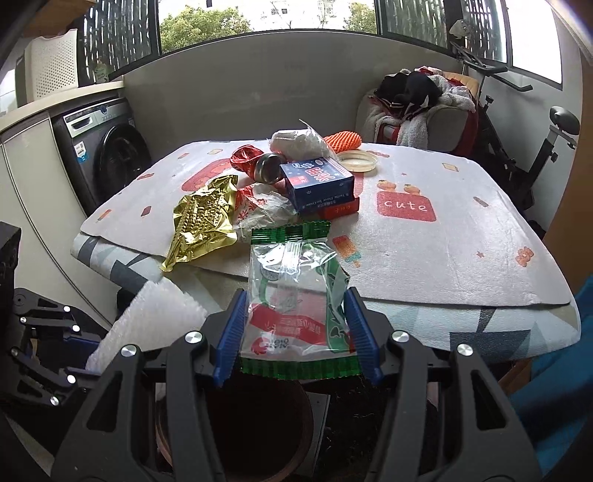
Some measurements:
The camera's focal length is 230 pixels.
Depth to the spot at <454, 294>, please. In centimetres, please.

Around 19.2 cm

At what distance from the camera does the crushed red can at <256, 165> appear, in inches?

Around 13.3 in

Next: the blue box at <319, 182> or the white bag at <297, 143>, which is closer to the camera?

The blue box

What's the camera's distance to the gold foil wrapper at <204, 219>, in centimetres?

Around 26.7 cm

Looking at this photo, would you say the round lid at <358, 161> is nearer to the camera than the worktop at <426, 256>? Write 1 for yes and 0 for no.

0

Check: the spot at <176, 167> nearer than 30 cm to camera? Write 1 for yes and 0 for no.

0

